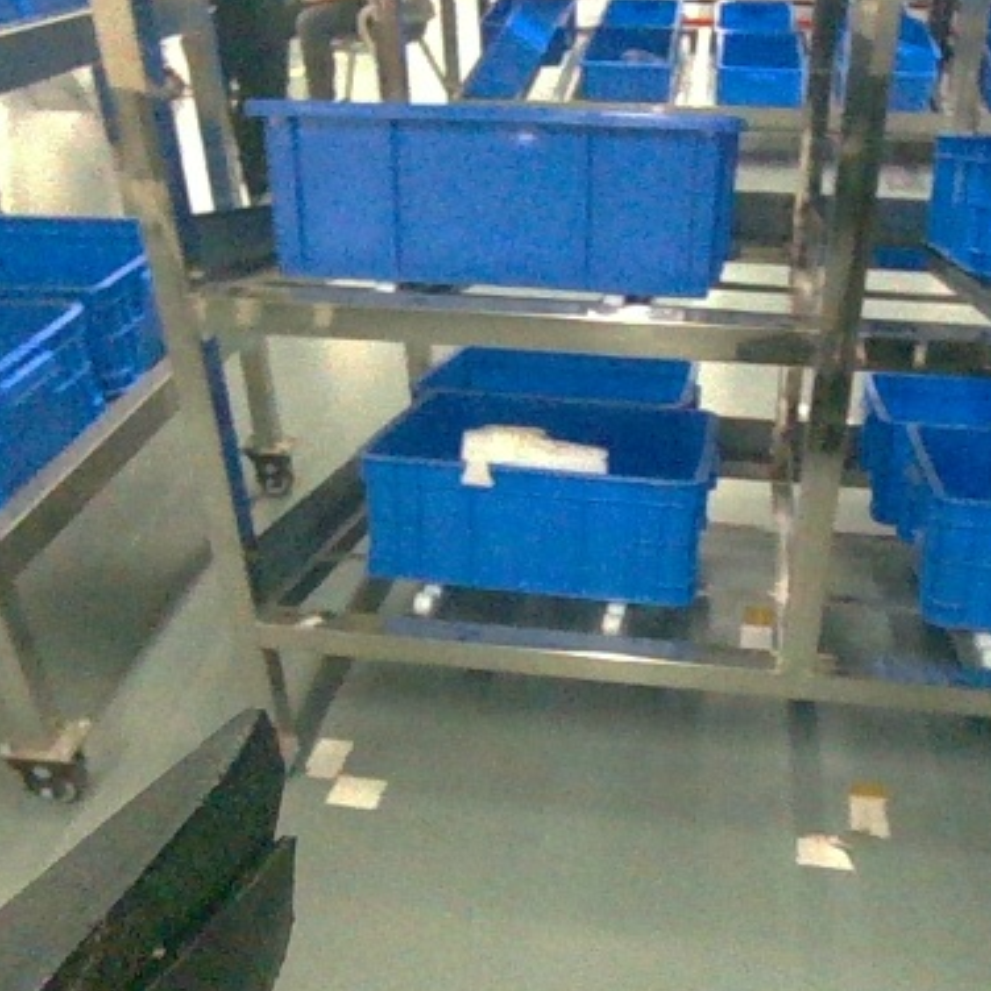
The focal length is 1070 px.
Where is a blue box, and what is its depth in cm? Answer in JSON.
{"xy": [425, 193], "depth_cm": 104.4}
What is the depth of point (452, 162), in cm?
103.0
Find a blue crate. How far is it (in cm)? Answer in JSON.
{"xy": [546, 533], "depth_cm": 128.5}
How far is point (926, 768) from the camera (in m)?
1.44
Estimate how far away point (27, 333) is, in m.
1.43
